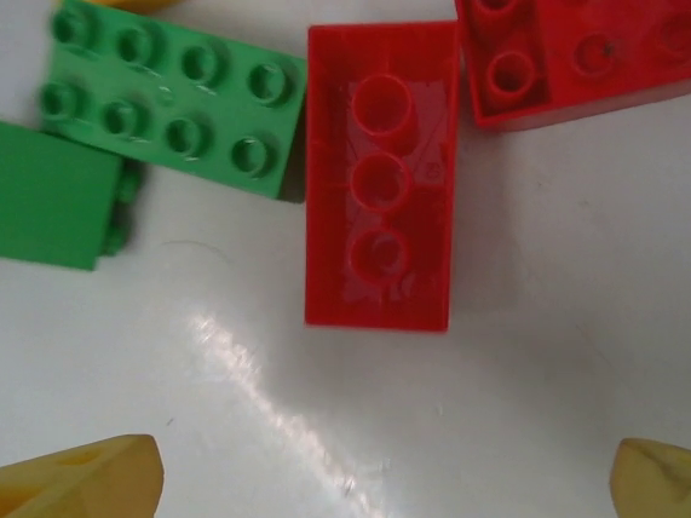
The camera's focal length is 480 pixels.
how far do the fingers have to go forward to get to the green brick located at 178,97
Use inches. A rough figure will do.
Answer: 2 in
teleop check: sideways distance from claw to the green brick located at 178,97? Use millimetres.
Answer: left 48 mm
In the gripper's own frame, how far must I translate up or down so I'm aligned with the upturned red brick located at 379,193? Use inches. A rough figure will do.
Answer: up 2 in
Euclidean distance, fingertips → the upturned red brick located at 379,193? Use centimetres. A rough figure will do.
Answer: 6 cm
